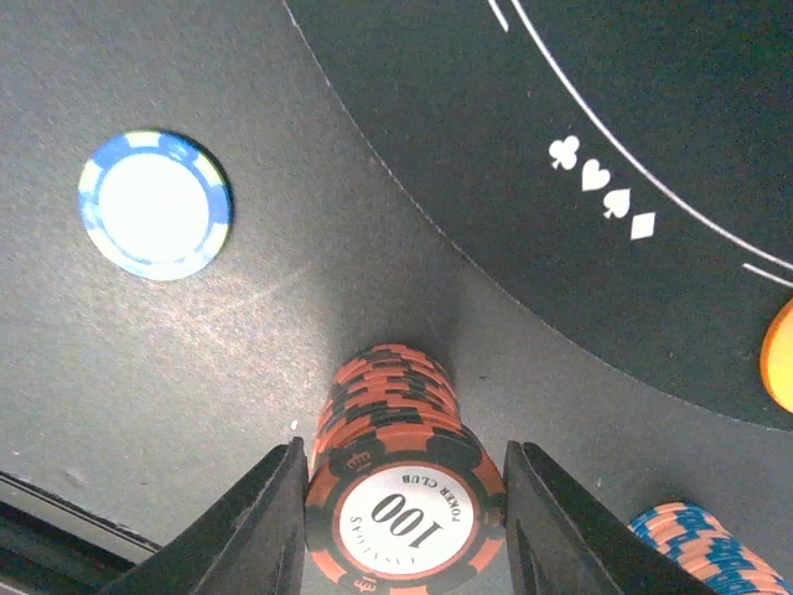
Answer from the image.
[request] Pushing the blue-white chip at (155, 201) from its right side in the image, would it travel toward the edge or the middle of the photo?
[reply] the edge
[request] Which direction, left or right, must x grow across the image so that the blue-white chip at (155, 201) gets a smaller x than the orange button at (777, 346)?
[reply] right
